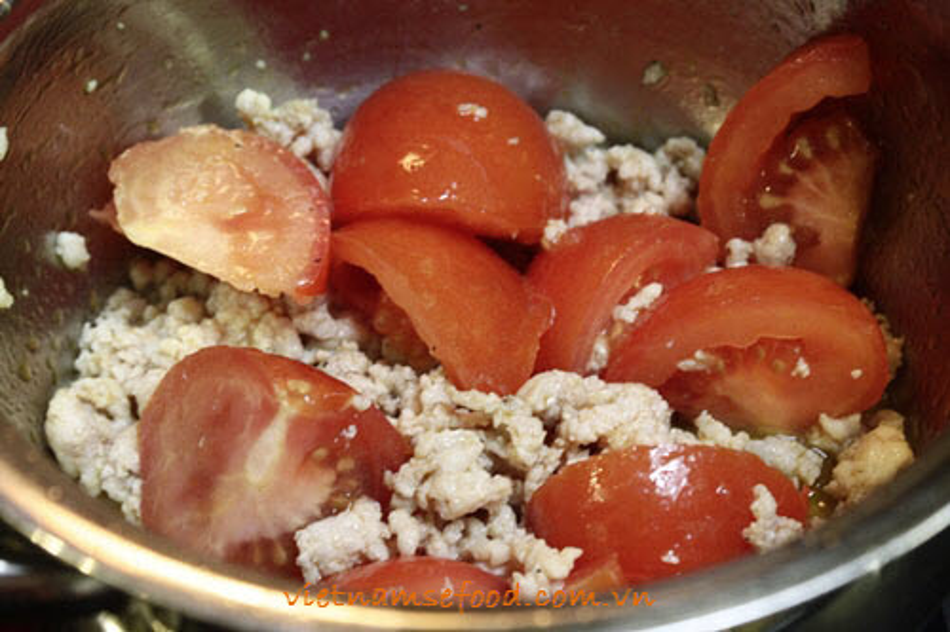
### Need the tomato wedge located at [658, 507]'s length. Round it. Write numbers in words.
Five centimetres

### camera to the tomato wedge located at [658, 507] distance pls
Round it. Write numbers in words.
Thirty-one centimetres

